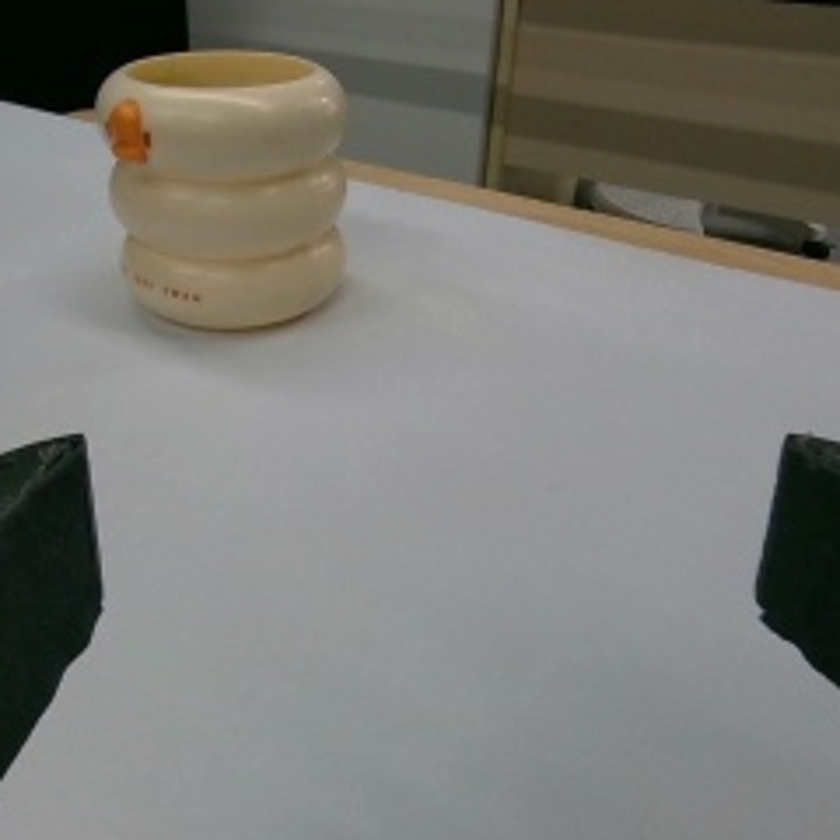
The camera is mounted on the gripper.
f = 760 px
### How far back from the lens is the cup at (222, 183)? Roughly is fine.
approximately 294 millimetres

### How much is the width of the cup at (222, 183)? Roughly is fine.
approximately 97 millimetres

